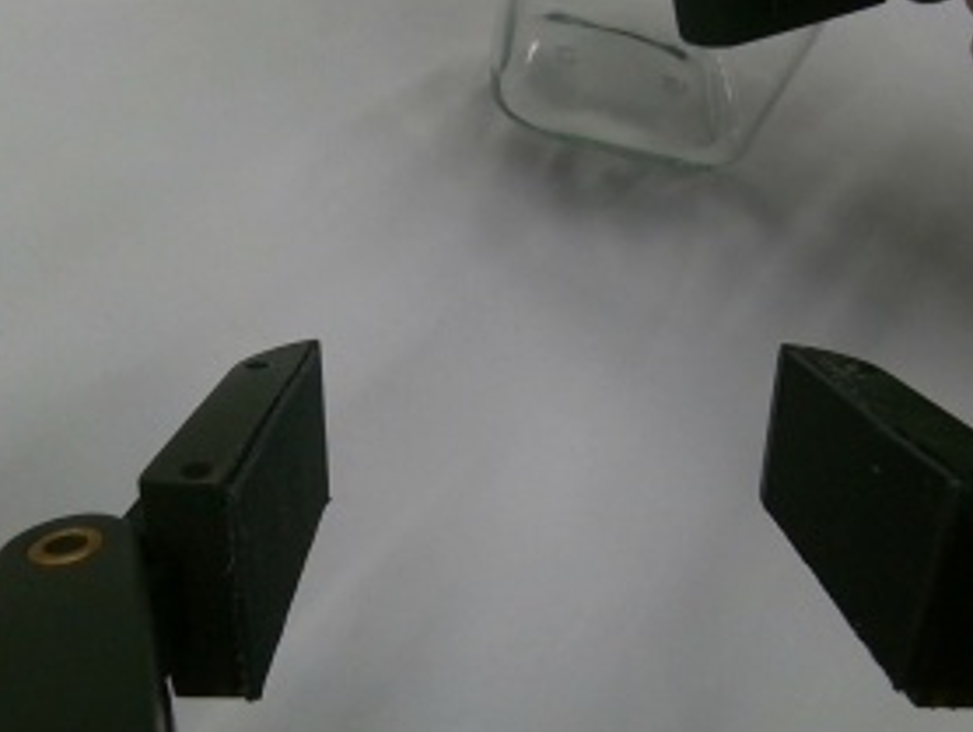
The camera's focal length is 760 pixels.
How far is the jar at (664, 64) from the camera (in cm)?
27.8
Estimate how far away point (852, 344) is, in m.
0.227
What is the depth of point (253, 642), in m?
0.076
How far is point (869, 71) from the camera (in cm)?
29.8
